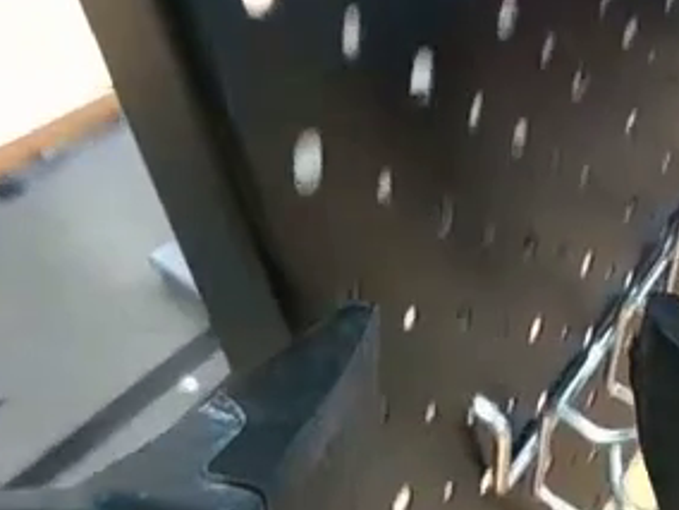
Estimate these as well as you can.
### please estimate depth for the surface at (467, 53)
about 0.124 meters

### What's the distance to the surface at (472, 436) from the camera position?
about 0.167 meters

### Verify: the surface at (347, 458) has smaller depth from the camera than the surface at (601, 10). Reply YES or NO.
YES

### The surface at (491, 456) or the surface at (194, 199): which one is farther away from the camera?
the surface at (491, 456)

